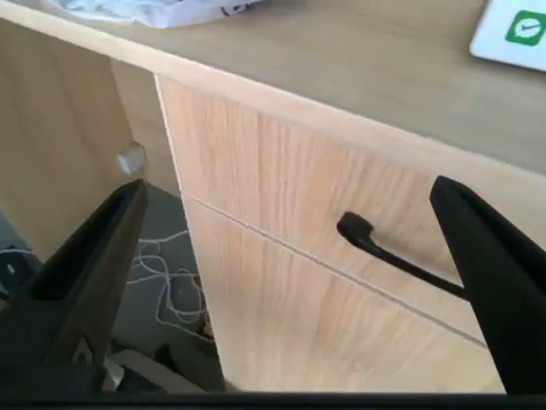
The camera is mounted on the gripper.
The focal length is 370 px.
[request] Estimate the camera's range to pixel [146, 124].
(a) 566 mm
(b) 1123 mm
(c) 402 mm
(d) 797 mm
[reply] b
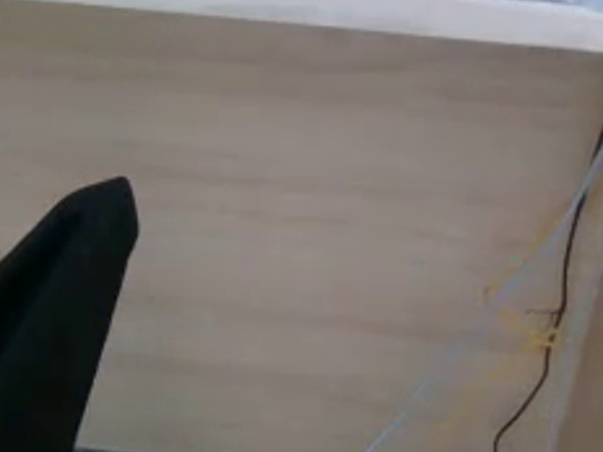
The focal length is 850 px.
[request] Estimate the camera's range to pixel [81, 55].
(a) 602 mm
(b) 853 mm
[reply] b
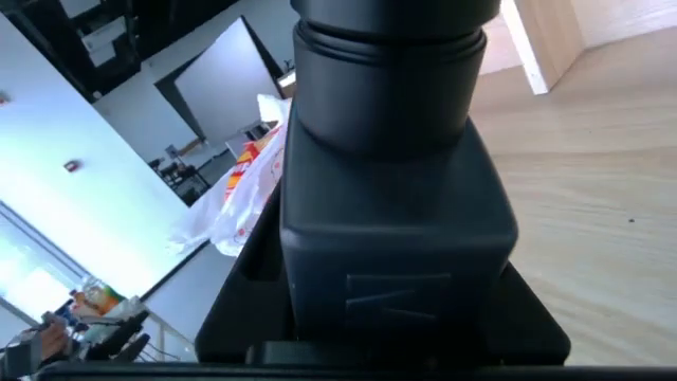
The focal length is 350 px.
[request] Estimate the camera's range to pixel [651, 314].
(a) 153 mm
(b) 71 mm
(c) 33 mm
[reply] a
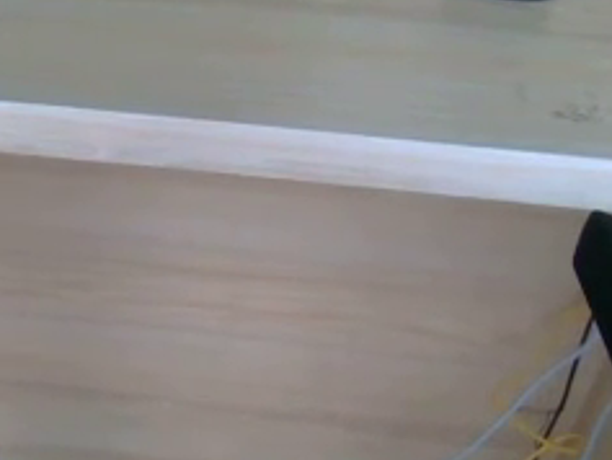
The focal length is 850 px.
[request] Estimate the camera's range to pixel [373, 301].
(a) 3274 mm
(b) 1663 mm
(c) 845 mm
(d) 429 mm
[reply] c
